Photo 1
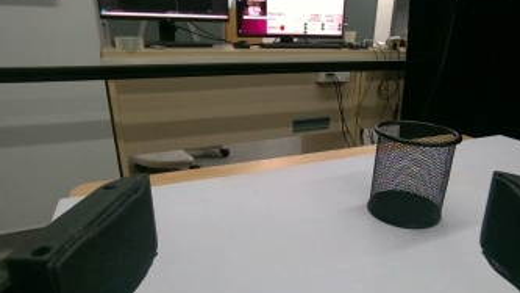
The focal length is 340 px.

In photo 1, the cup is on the right.
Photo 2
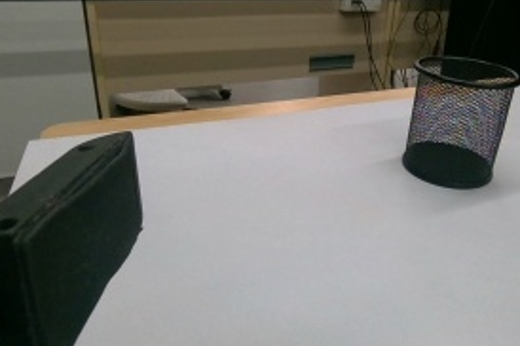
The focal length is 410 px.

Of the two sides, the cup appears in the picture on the right.
